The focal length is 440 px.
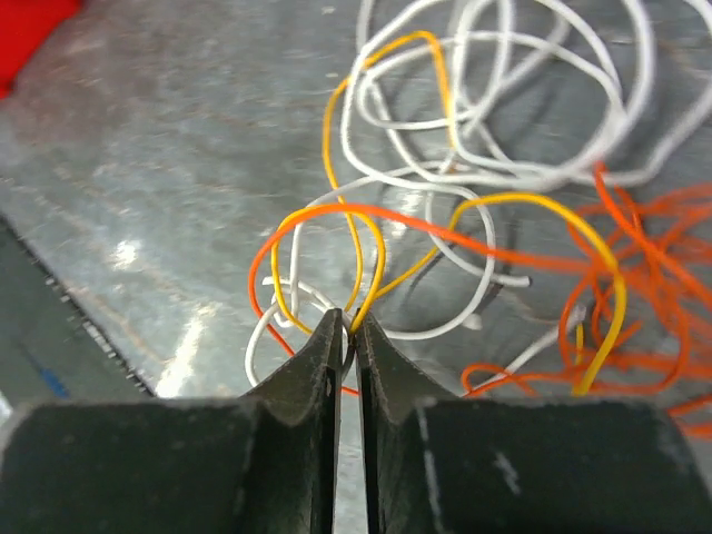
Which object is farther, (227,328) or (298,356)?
(227,328)

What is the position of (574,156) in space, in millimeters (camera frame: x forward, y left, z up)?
(140, -71, 36)

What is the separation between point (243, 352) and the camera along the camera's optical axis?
8.41 inches

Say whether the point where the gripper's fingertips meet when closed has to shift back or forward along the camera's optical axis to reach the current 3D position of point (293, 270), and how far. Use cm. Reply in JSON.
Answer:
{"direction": "forward", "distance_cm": 3.9}

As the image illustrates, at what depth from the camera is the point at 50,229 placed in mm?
281

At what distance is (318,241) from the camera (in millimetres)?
187

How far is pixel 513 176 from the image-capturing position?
0.488 ft

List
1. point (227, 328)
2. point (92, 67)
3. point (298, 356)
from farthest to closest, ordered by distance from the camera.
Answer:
1. point (92, 67)
2. point (227, 328)
3. point (298, 356)

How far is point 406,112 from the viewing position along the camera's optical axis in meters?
0.164

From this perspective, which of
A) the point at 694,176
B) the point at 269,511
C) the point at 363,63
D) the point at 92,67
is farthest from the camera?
the point at 92,67

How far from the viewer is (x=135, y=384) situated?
0.254 meters

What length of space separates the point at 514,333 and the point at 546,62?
0.091 meters

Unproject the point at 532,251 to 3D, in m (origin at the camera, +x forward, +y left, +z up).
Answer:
(0.148, -0.061, 0.005)

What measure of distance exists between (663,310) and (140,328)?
0.812 feet

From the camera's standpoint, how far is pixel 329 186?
0.182 meters

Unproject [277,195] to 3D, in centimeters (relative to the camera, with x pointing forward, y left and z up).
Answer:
(19.5, 3.4, 3.2)

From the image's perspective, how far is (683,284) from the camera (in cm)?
12.9

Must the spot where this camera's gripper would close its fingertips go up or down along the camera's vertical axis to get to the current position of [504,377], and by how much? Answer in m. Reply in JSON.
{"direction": "down", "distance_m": 0.021}

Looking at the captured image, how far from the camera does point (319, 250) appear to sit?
0.615 ft

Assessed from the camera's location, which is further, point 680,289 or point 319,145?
point 319,145

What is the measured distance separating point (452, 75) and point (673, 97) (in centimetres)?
6.8

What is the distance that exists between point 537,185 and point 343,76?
88mm

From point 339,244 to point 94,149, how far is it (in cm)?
17.3

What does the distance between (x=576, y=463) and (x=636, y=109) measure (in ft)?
0.441

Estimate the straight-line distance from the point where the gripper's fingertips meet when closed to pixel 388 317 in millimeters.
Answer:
31

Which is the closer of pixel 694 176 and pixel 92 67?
pixel 694 176

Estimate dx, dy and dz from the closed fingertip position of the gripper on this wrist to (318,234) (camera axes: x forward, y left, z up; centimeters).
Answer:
(3.8, 1.3, 3.3)
